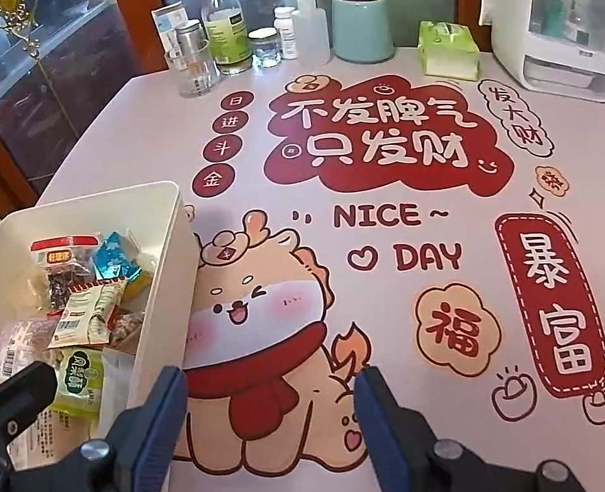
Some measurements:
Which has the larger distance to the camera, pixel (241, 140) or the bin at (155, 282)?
pixel (241, 140)
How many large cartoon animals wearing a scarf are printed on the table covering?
Just one
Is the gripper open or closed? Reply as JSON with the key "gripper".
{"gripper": "open"}
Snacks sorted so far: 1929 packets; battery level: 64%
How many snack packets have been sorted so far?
So far, 1929 packets have been sorted.
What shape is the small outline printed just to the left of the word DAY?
A heart
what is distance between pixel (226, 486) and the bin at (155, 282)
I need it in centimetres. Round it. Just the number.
16
